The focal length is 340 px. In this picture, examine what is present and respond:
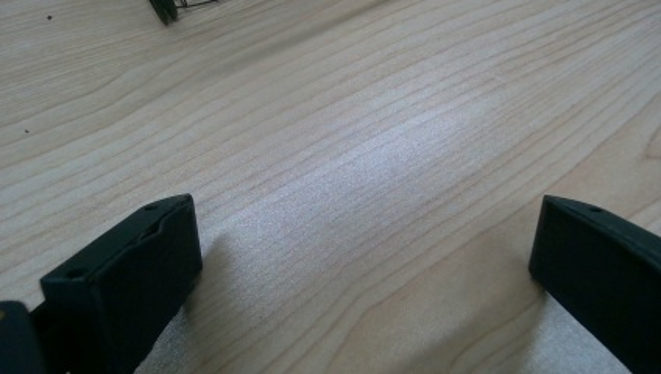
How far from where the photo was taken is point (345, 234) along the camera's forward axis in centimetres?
10.0

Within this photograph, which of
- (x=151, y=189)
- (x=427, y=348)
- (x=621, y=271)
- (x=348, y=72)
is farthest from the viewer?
(x=348, y=72)

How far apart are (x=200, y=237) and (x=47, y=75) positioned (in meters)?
0.095

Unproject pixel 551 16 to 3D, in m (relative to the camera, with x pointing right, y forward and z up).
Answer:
(0.095, 0.144, 0.073)

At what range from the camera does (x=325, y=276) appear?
9.5cm

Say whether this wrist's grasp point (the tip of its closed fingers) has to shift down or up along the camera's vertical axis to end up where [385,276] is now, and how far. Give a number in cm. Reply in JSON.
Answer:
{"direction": "down", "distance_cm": 1.7}

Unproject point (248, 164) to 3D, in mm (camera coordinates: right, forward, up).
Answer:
(-27, 111, 8)

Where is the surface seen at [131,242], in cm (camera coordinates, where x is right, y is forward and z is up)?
(-3.8, 6.4, -1.0)

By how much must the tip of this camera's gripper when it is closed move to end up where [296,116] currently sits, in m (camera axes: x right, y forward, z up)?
(-0.022, 0.006, 0.033)

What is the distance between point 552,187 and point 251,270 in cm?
9.6

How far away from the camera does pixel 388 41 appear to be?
0.137 metres

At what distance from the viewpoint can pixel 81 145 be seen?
114 mm

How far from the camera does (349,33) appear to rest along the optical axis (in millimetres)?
139

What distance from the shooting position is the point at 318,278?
94 millimetres

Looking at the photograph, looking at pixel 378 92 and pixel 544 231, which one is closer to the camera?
pixel 544 231

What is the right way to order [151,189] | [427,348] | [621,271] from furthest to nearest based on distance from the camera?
[151,189]
[427,348]
[621,271]

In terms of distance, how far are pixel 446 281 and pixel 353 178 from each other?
0.041 m

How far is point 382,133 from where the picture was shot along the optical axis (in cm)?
11.7

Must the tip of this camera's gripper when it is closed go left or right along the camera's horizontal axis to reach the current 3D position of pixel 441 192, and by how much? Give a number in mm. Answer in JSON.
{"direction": "right", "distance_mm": 25}

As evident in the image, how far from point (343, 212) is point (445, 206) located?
3.1 cm

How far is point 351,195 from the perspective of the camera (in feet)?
0.348

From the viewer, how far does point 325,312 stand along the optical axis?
90 millimetres

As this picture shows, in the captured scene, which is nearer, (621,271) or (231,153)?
(621,271)

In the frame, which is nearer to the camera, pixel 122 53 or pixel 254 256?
pixel 254 256

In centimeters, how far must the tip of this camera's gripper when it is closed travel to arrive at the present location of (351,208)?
1.0
